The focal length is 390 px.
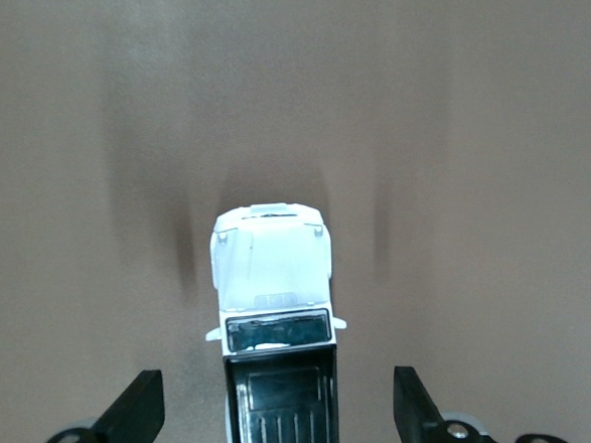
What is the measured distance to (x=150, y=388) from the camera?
13.9cm

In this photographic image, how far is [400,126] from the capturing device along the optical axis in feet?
0.61

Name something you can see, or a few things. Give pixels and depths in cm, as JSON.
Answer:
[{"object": "white jeep toy", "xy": [275, 314], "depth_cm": 15.7}]

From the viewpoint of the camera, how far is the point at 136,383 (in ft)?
0.45

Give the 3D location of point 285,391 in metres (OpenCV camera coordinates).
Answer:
(-0.004, 0.066, 0.150)

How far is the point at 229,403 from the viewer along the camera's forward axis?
0.15m

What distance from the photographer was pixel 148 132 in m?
0.17

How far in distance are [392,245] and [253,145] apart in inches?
3.32

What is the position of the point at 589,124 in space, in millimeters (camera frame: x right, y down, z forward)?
(152, -50, 198)

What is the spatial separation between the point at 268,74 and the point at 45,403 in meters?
0.19

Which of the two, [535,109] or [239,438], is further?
[535,109]

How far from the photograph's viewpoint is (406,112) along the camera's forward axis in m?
0.19

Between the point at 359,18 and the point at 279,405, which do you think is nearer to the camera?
the point at 279,405

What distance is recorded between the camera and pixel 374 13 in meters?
0.18

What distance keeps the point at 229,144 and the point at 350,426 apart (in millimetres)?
163

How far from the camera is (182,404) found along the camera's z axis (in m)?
0.20

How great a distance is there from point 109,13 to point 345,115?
109 millimetres

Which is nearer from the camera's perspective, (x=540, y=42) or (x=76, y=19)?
(x=76, y=19)
